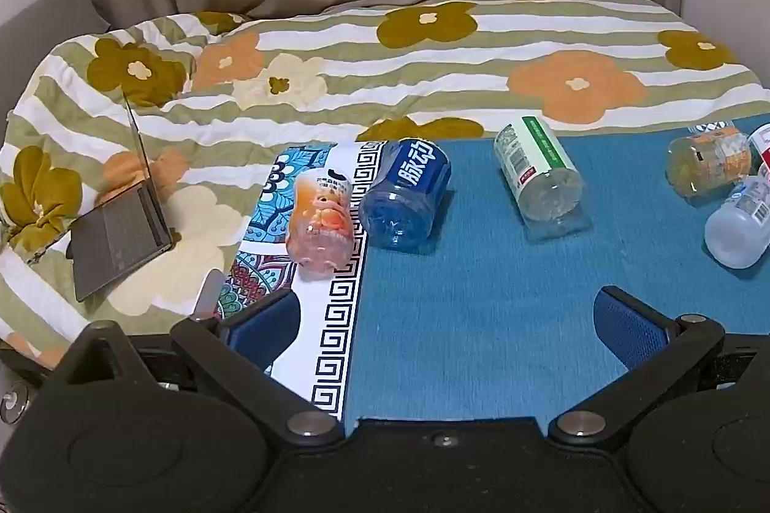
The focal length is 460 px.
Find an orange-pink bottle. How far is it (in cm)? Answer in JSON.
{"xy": [321, 223], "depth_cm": 35.5}
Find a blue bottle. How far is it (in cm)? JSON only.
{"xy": [404, 195], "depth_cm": 37.2}
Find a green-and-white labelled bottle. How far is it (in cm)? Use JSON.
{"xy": [535, 170], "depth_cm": 37.9}
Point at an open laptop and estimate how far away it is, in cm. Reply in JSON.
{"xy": [122, 228], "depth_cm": 69.6}
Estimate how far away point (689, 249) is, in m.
0.37
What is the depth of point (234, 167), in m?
0.81
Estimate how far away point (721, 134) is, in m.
0.40
